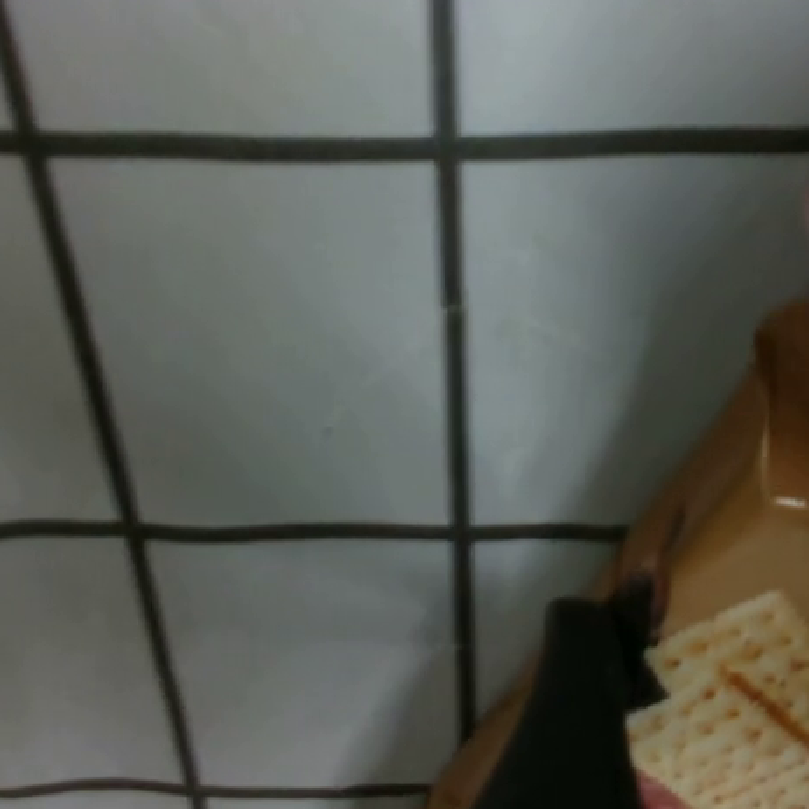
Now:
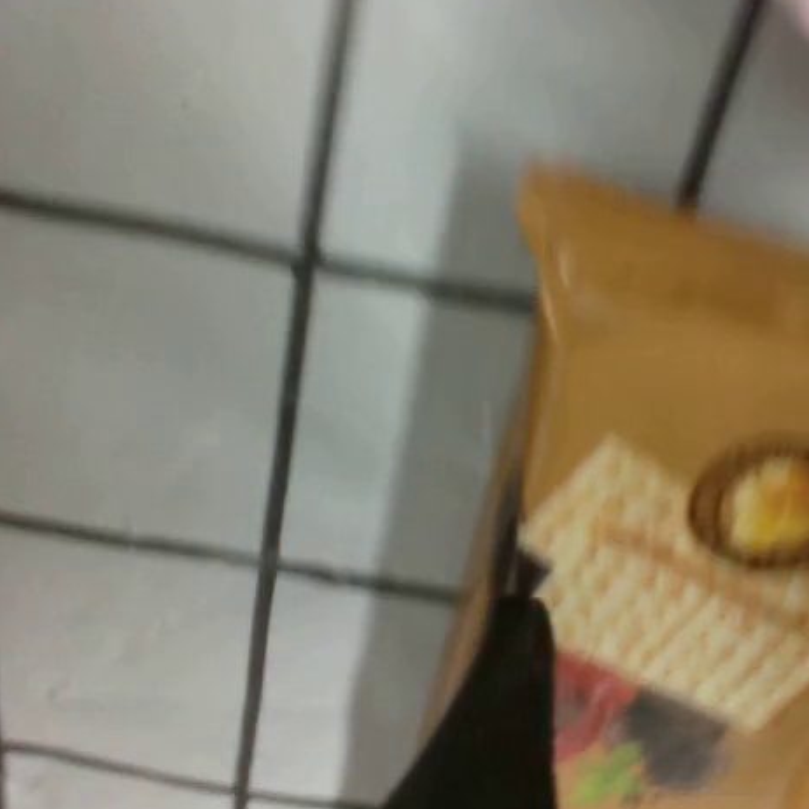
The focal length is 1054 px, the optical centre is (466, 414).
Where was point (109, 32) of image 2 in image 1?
[237, 375]
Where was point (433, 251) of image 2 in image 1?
[570, 499]
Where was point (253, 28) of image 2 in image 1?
[371, 349]
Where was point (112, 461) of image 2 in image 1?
[292, 720]
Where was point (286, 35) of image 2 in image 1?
[403, 349]
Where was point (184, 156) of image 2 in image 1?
[322, 462]
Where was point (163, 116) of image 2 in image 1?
[298, 433]
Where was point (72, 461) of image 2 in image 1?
[255, 726]
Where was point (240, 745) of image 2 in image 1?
out of view
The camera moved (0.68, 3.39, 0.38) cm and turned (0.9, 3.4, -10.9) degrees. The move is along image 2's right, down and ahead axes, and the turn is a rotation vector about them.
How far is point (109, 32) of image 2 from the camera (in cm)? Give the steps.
Match in image 1: (237, 375)
Lens distortion: small
With the camera's turn undone = (237, 375) rotated by (-0.9, -3.4, 10.9) degrees = (181, 342)
Disparity in y = 342 − 32 = 310 px
Pixels from centre = 342 − 414 = -72 px
Depth = (focal length × move down − pixels from centre × move ahead) ÷ disparity = (1054 × 3.39 − (-72) × 0.38) ÷ 310 = (3573.06 − (-27.36)) ÷ 310 = 3600.42 ÷ 310 = 11.6 cm
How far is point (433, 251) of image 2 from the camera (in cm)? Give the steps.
Match in image 1: (570, 499)
Lens distortion: small
With the camera's turn undone = (570, 499) rotated by (-0.9, -3.4, 10.9) degrees = (488, 527)
Disparity in y = 527 − 251 = 276 px
Pixels from centre = 527 − 414 = 113 px
Depth = (focal length × move down − pixels from centre × move ahead) ÷ disparity = (1054 × 3.39 − 113 × 0.38) ÷ 276 = (3573.06 − 42.94) ÷ 276 = 3530.12 ÷ 276 = 12.8 cm
